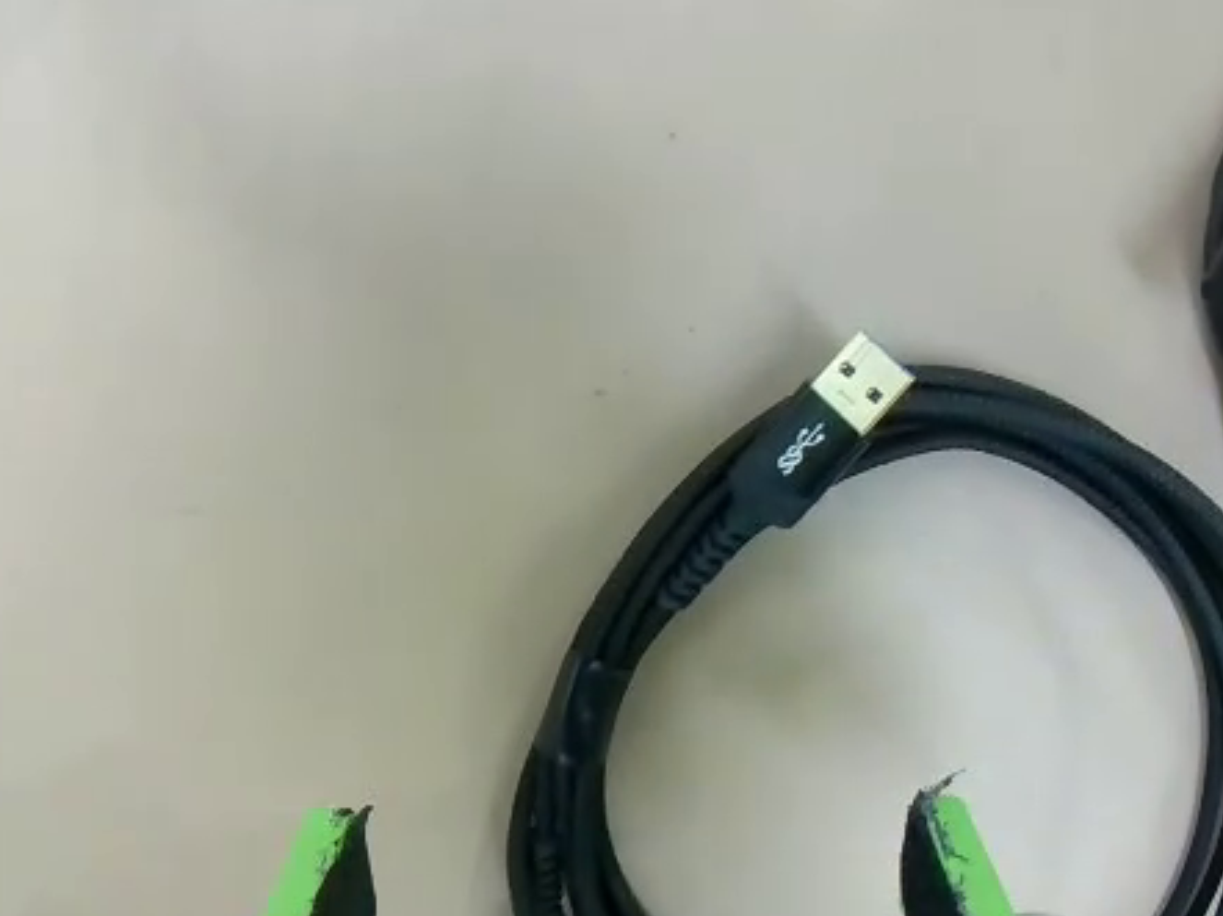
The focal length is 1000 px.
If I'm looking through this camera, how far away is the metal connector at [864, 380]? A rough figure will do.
It's about 16 cm away.
